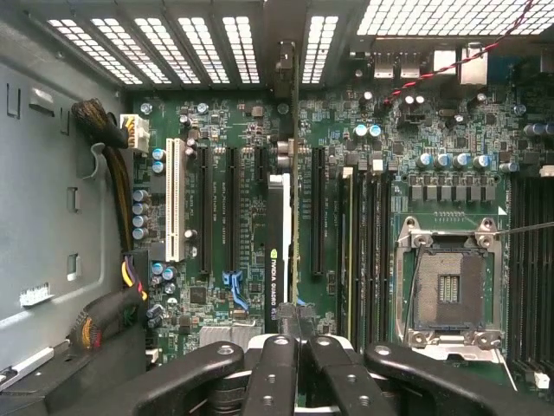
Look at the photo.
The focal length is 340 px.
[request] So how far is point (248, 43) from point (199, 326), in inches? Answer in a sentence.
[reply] The real-world distance between point (248, 43) and point (199, 326) is approximately 7.5 inches.
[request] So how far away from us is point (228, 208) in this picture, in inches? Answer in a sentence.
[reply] Point (228, 208) lies at roughly 9.7 inches from the camera.
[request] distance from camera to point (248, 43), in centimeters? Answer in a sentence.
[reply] Point (248, 43) has a depth from the camera of 17.8 centimeters.
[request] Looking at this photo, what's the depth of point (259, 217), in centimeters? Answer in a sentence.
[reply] In camera coordinates, point (259, 217) has a depth of 24.8 centimeters.
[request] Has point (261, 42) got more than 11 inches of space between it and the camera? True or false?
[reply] false
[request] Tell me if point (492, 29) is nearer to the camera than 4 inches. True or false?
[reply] false
